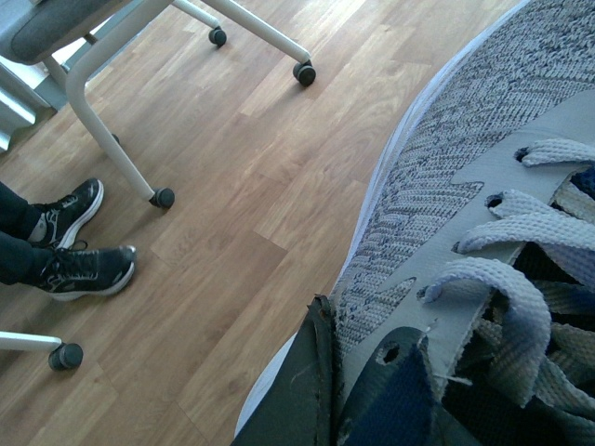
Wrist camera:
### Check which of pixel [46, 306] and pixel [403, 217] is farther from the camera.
pixel [46, 306]

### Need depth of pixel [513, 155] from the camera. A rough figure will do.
around 90 millimeters

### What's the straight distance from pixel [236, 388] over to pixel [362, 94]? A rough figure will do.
around 669 millimeters

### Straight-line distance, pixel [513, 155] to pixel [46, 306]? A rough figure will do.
around 1100 millimeters

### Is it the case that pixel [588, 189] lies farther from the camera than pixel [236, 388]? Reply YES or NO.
NO

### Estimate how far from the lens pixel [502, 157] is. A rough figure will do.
around 91 millimeters

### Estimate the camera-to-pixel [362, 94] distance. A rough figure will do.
around 849 millimeters

